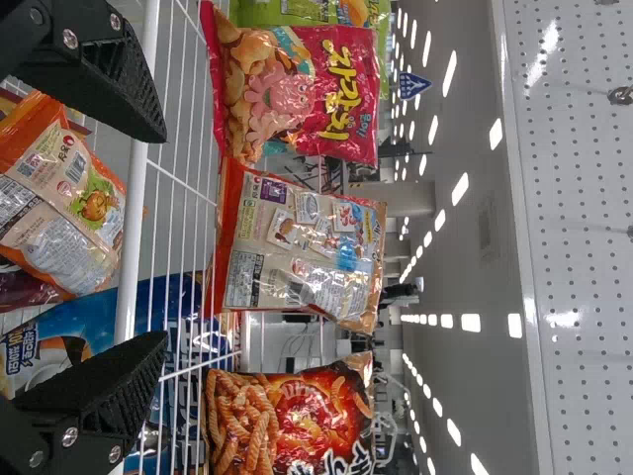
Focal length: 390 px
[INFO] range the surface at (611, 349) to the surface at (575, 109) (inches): 11.8
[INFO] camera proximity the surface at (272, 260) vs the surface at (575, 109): surface at (272, 260)
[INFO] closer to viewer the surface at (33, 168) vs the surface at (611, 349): surface at (33, 168)
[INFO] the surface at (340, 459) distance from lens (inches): 16.3
